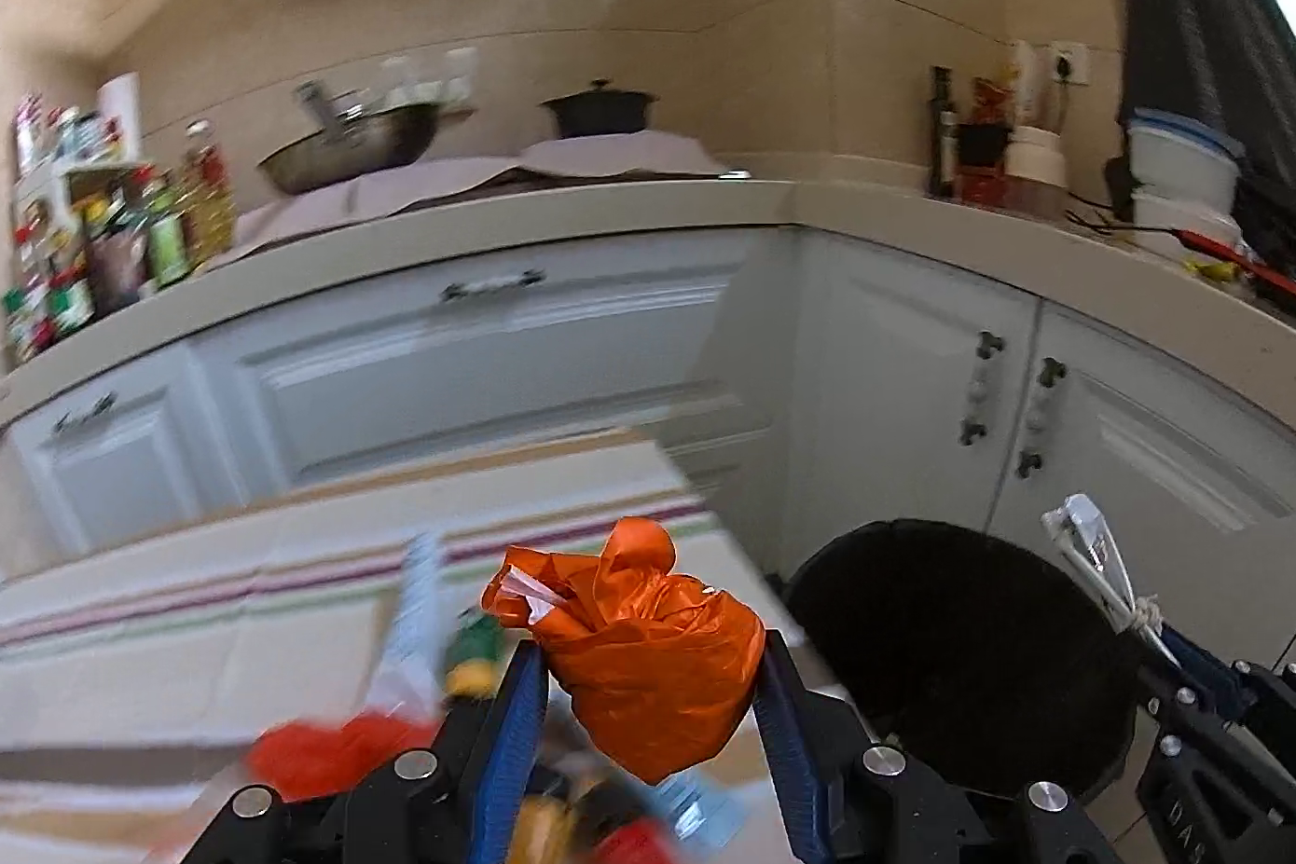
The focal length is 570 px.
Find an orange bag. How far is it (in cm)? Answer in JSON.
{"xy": [652, 653], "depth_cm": 9.7}
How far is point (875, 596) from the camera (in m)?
0.447
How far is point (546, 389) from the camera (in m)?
0.721
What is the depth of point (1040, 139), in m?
0.580
